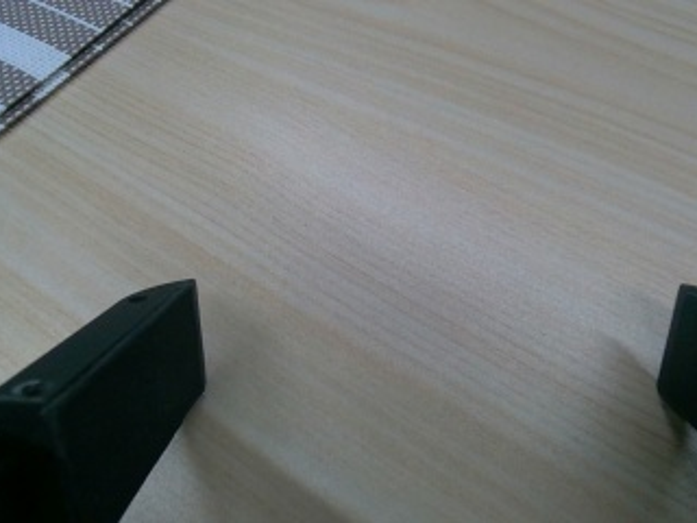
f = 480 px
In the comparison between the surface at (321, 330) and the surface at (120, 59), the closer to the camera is the surface at (321, 330).
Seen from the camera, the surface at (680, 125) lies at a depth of 12 cm.
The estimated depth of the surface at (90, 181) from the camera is 12 cm.
